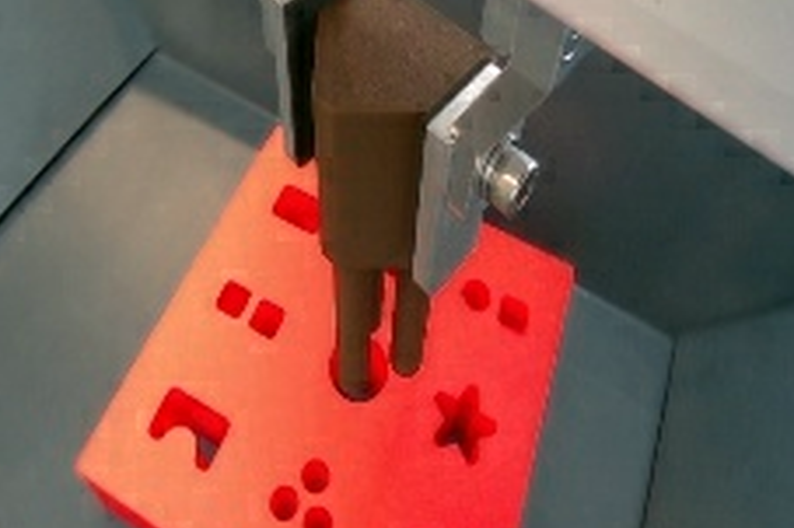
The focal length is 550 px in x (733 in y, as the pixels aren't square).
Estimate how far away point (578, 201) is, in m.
0.40
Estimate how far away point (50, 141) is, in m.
0.45
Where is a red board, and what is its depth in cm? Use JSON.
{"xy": [229, 442], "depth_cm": 30.8}
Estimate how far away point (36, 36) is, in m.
0.45
